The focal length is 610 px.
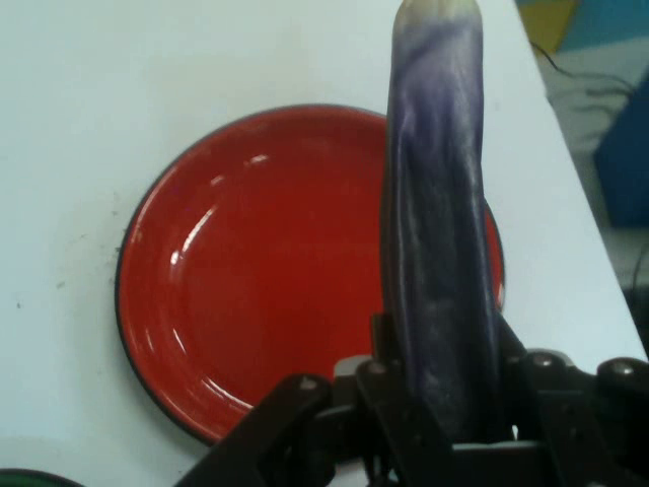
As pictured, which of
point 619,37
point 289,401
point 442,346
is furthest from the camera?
point 619,37

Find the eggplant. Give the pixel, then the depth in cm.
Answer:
(439,254), 16.0 cm

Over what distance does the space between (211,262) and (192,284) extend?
2.0 centimetres

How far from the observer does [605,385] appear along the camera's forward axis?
141 mm

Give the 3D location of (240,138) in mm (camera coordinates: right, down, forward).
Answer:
(-61, -75, 441)

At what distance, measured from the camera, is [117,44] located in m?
0.503

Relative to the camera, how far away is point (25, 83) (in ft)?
1.605

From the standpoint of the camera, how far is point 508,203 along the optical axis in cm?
44.1

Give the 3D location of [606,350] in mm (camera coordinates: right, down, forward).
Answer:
(181, 69, 398)

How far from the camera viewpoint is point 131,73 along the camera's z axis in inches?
19.33

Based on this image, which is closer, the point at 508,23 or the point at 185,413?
the point at 185,413

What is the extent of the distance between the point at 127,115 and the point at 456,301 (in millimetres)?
385

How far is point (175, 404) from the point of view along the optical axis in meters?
0.360

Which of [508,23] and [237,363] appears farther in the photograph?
[508,23]

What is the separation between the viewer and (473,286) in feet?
0.516

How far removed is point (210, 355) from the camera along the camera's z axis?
39.6 centimetres

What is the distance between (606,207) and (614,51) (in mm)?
439

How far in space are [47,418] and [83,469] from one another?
0.041 metres
